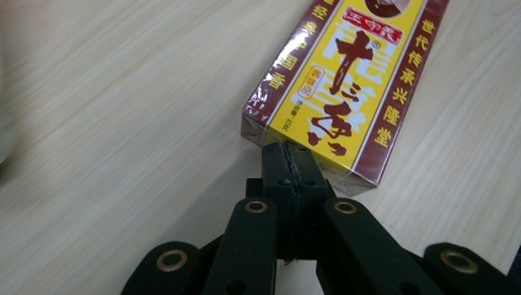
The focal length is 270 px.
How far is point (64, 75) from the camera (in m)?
0.127
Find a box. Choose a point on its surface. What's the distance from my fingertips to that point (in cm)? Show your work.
Where the fingertips would meet: at (283, 165), depth ≈ 11.4 cm
Box: at (328, 102), depth ≈ 10.9 cm
Ahead = object depth − fingertip depth = 10.9 − 11.4 = -0.5 cm
Right of the fingertips ≈ 1.8 cm
Down from the fingertips ≈ -2.6 cm
Total distance = √(ahead² + right² + down²) = √((-0.5)² + 1.8² + (-2.6)²) = 3.2 cm
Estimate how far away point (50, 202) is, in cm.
11.0
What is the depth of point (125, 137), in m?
0.121
